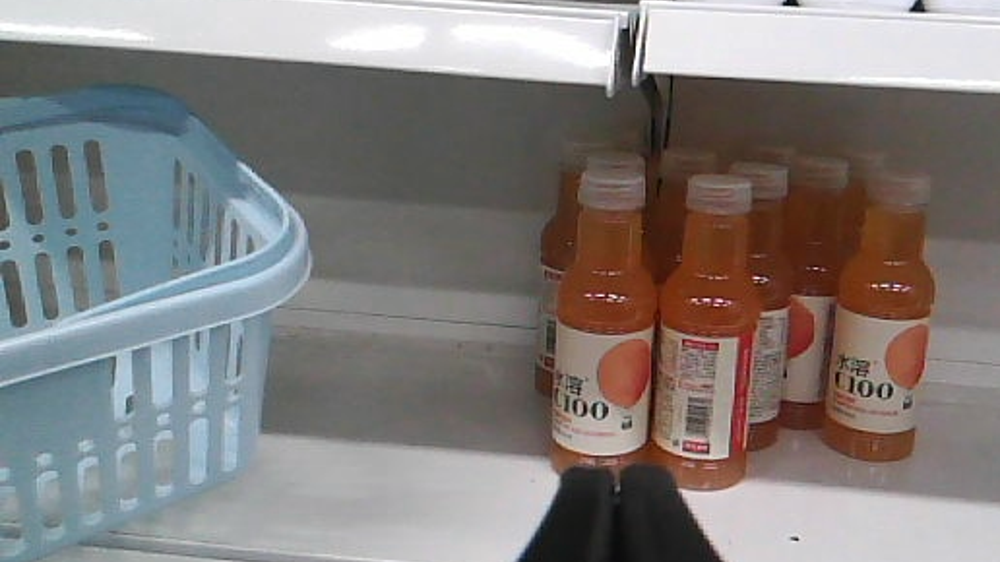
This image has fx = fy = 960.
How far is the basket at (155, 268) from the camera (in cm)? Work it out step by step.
Real size ~ 23.4 cm
Edges: (155, 92), (155, 508)
Size in pixels = 508 - 92 = 416 px
Depth = focal length * real size / size in pixels = 960 * 23.4 / 416 = 54.0 cm
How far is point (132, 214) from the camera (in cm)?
57.6
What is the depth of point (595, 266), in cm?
58.4
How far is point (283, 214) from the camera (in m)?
0.459
